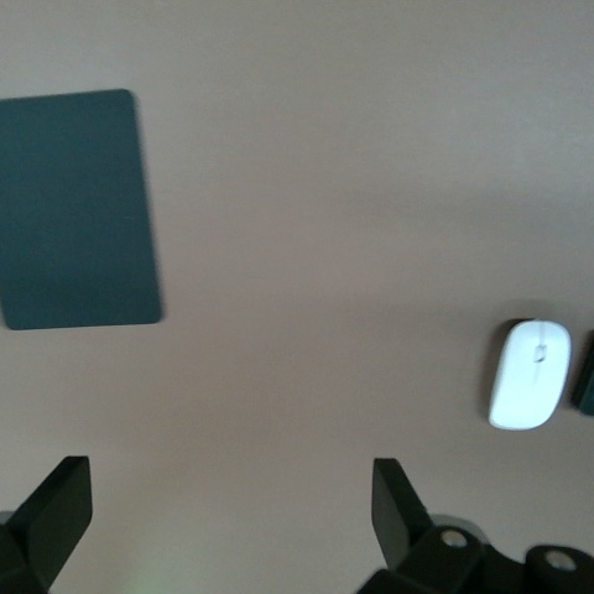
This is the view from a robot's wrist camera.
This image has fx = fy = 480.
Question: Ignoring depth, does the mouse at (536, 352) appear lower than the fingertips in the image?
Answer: no

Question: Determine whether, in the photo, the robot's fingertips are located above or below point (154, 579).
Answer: above

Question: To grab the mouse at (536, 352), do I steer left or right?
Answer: right

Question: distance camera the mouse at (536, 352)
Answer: about 432 mm

